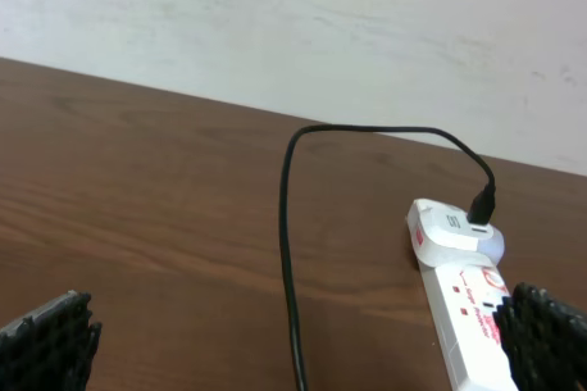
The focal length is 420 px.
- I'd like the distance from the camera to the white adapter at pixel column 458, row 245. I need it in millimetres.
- 332 millimetres.
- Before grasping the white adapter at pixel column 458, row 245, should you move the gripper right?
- Yes.
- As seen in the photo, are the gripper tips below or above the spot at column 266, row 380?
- Above.
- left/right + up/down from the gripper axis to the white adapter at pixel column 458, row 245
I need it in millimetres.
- Right: 135 millimetres / down: 116 millimetres.
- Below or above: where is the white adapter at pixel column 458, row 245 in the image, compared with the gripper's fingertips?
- Above.
